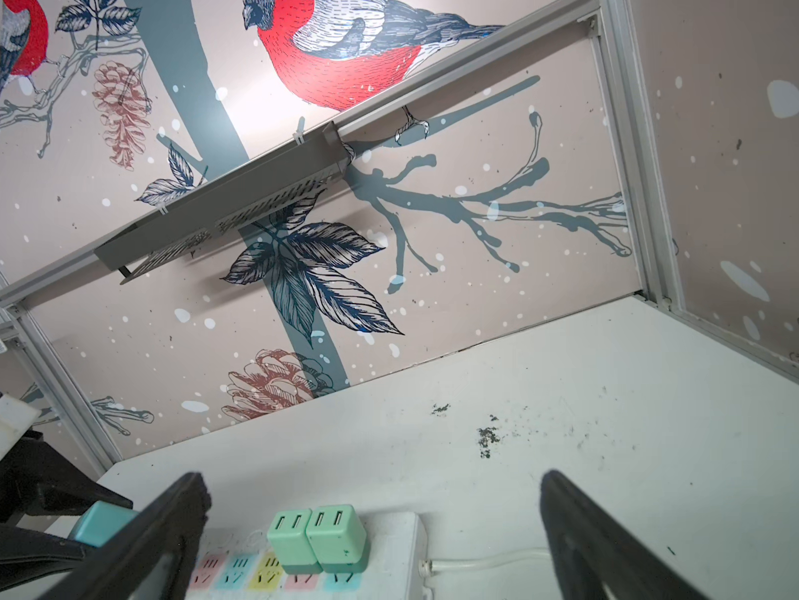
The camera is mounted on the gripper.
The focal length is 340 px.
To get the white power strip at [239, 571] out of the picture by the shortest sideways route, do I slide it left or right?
left
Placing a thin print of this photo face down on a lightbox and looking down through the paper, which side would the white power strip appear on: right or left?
right
